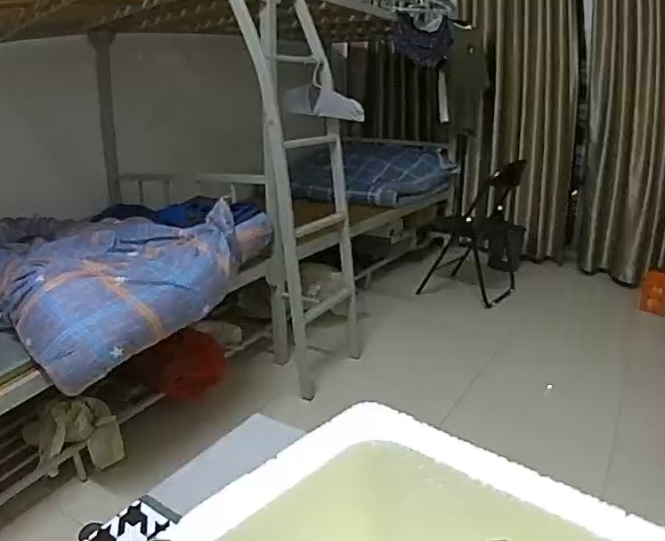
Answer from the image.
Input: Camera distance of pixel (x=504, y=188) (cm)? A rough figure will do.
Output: 273 centimeters
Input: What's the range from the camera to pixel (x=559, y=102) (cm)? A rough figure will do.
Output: 329 centimeters
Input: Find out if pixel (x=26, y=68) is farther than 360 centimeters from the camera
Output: No
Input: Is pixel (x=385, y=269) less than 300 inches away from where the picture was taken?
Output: Yes
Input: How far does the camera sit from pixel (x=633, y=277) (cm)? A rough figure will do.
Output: 322 centimeters
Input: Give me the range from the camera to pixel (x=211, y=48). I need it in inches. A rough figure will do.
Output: 113 inches
